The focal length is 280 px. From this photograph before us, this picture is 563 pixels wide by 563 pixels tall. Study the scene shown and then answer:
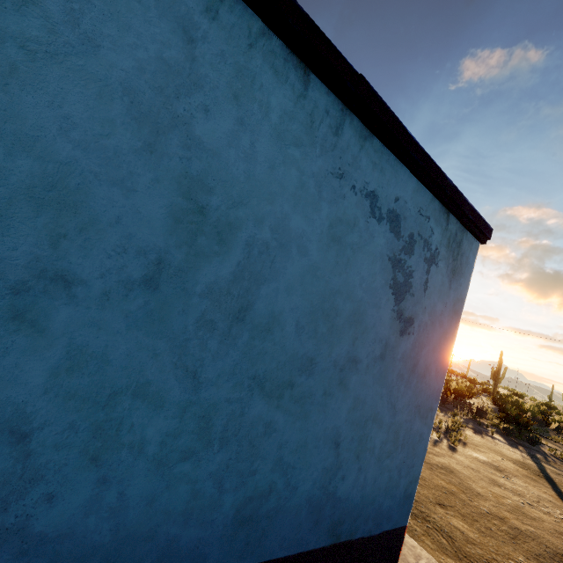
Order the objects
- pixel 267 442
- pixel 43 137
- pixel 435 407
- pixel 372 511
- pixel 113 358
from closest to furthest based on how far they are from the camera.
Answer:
pixel 43 137 < pixel 113 358 < pixel 267 442 < pixel 372 511 < pixel 435 407

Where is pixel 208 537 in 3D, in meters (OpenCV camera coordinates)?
(-0.55, 1.95, 2.14)

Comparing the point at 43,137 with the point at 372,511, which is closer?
the point at 43,137

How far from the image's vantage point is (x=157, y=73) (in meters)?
1.70

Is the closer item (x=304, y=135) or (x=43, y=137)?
(x=43, y=137)

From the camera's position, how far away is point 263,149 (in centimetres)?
212

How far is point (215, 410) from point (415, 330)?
8.35ft

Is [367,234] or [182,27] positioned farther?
[367,234]

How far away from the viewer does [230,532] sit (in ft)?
7.36

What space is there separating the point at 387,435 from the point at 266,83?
374 centimetres

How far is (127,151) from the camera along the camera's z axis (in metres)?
1.64

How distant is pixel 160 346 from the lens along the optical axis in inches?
72.2

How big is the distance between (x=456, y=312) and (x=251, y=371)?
323 centimetres

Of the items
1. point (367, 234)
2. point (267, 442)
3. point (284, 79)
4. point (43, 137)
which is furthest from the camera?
point (367, 234)

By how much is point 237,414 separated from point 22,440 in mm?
1255

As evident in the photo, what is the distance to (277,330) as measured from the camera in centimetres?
233

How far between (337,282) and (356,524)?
2737mm

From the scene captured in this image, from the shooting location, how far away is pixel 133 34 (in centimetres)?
161

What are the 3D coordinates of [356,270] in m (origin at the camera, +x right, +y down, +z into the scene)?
(0.74, -0.11, 2.78)

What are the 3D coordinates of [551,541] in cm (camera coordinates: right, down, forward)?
(599, 577, 625)

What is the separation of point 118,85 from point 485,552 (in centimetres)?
833

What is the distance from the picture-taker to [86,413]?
5.39ft

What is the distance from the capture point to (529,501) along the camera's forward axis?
841 cm
